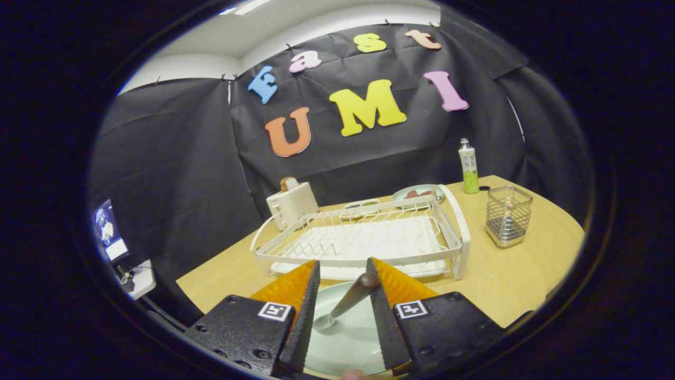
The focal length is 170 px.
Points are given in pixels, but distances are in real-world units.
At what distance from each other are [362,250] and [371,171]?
0.582 meters

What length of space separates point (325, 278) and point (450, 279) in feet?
0.755

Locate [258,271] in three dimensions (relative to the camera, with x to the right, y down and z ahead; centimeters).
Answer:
(-22.5, 24.0, 37.0)

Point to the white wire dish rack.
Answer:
(363,238)

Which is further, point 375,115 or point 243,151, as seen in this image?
point 243,151

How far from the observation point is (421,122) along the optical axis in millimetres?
724

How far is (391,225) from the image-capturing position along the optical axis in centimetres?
44.3

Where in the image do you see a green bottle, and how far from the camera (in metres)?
(468, 165), 0.459 metres

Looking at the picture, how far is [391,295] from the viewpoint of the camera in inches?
3.23

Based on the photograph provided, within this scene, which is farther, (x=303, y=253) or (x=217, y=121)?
(x=217, y=121)

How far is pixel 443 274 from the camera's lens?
207 mm

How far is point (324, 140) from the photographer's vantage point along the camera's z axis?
889mm

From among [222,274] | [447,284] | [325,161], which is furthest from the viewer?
[325,161]

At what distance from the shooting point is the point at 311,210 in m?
0.724

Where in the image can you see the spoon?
(345, 301)

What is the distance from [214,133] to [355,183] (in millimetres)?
1037

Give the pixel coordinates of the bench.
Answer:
(505, 280)

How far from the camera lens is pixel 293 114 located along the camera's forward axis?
0.890 meters

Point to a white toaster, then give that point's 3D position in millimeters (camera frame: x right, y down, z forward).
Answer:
[291, 203], at (-185, 43, 597)

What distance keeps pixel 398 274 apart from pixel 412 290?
0.026 meters

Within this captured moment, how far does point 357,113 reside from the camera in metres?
0.806

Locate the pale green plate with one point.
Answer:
(348, 343)

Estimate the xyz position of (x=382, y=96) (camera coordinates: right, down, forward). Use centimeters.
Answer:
(21.0, -59.1, 74.3)
